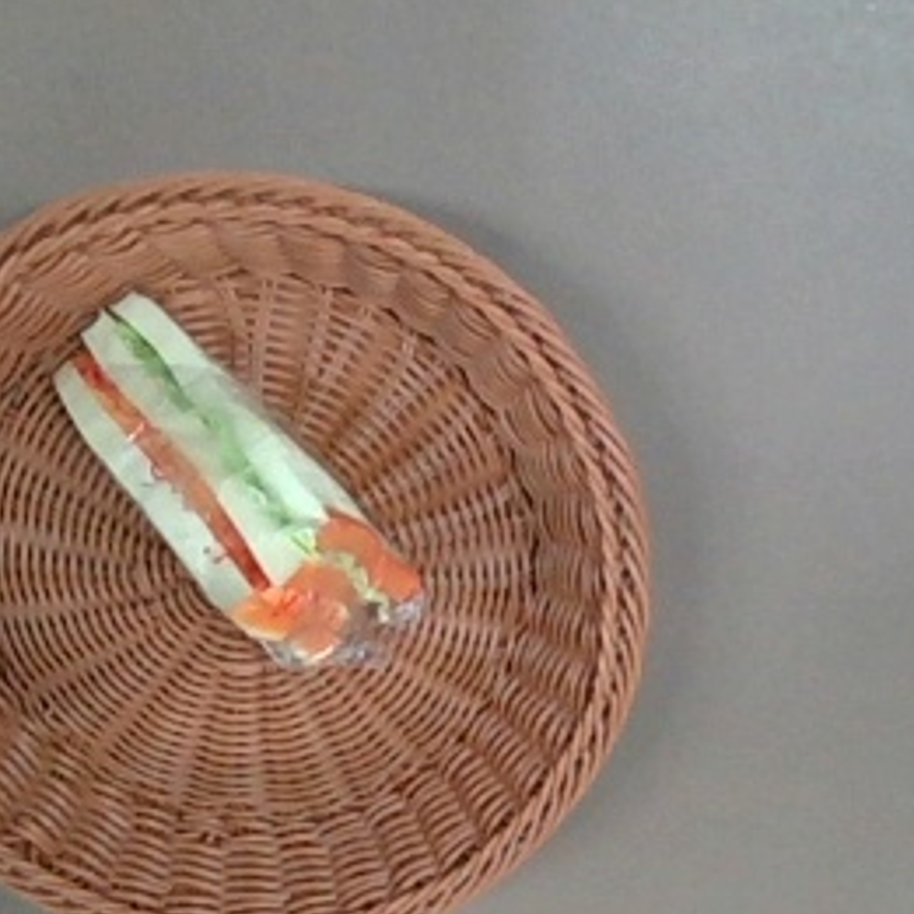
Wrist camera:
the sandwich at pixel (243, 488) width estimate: 0.05 m
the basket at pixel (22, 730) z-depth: 0.53 m
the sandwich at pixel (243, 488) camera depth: 0.43 m
